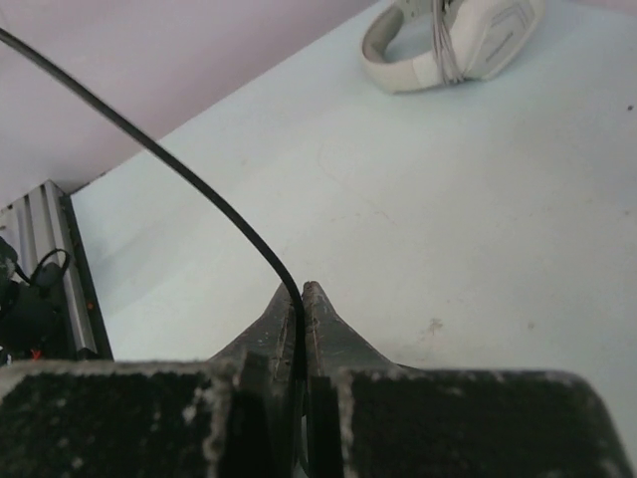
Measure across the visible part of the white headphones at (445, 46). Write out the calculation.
True span: about 19.2 cm
Opposite edges: (361, 46), (522, 46)
Span in the image = 522 - 361 = 161 px
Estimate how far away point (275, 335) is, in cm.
9.5
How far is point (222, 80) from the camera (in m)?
0.74
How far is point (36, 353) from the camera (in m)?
0.46
